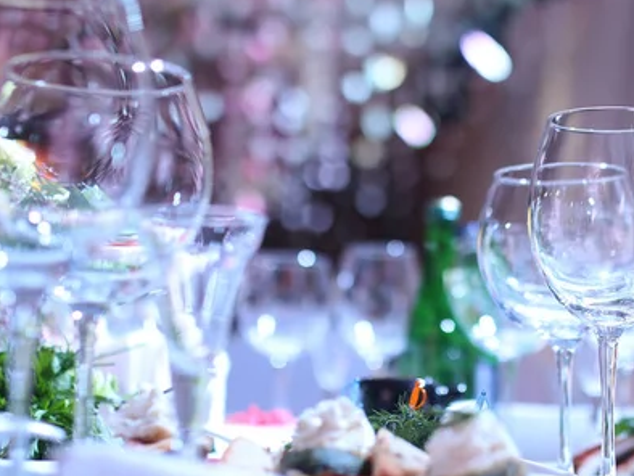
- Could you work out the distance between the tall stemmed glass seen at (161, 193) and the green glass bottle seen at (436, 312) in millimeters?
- They're about 983mm apart.
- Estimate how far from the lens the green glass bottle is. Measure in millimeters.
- It's about 1873mm away.
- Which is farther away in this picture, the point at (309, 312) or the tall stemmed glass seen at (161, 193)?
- The point at (309, 312) is the more distant one.
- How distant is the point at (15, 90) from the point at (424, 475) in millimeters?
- roughly 280mm
